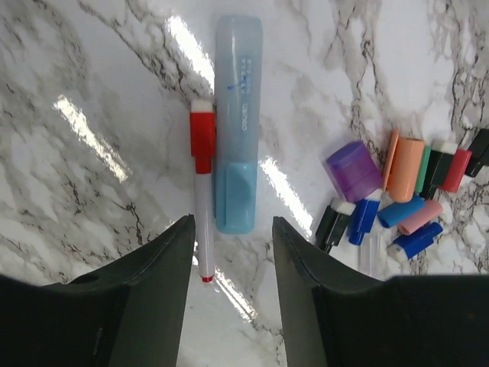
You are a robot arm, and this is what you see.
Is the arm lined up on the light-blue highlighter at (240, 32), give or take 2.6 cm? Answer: No.
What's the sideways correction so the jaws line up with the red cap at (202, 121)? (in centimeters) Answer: 1.6 cm to the left.
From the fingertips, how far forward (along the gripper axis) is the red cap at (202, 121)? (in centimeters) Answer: Approximately 4.5 cm.
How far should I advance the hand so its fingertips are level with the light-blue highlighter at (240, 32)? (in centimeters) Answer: 7.6 cm more.
